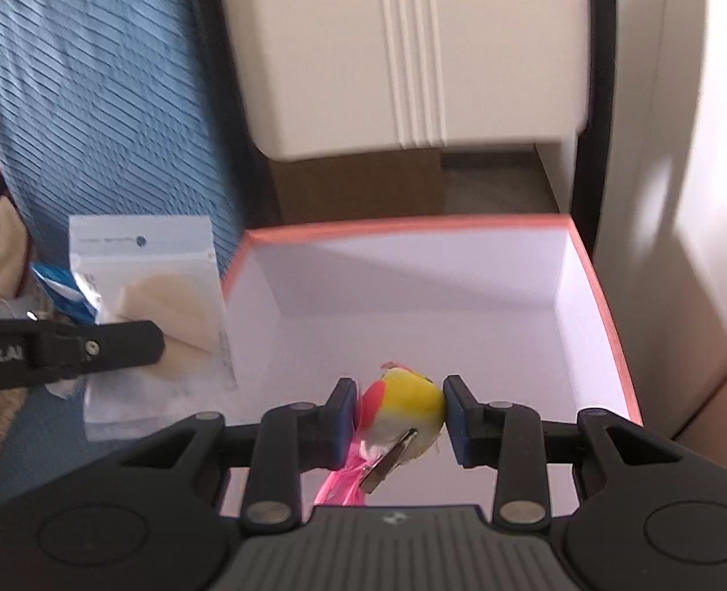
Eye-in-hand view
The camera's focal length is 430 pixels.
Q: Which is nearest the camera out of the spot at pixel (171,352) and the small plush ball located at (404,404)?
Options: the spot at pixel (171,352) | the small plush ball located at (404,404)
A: the small plush ball located at (404,404)
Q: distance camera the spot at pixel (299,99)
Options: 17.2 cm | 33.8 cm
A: 33.8 cm
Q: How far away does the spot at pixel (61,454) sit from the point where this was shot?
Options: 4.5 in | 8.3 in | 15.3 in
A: 15.3 in
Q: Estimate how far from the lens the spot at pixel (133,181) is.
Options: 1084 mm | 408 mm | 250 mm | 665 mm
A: 408 mm
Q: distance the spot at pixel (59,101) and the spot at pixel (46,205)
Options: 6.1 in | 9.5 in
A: 6.1 in
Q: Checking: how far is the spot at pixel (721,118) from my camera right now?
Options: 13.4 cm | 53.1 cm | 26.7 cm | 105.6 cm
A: 26.7 cm
